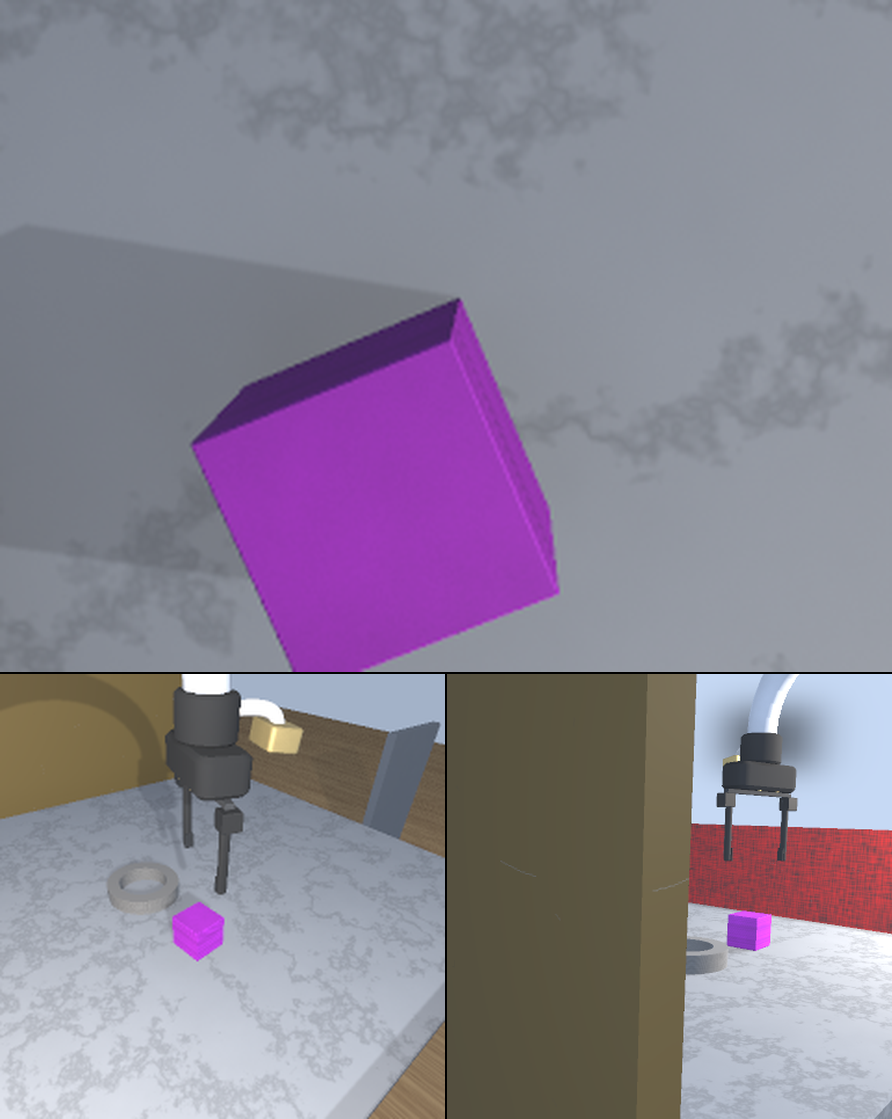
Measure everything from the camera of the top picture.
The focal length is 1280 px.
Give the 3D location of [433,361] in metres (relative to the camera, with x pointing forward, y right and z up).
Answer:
(0.219, -0.002, -0.004)

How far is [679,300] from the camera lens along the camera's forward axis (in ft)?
0.868

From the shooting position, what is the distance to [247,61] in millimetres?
260

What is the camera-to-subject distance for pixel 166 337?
0.889ft

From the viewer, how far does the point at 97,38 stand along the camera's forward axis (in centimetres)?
26.1

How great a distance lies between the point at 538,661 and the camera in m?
0.280

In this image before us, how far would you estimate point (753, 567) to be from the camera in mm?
274

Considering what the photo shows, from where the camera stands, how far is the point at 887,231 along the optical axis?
0.854ft

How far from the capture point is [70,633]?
0.929 feet

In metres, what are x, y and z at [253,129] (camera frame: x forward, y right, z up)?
(0.262, -0.040, 0.043)

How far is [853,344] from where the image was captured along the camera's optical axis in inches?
10.42
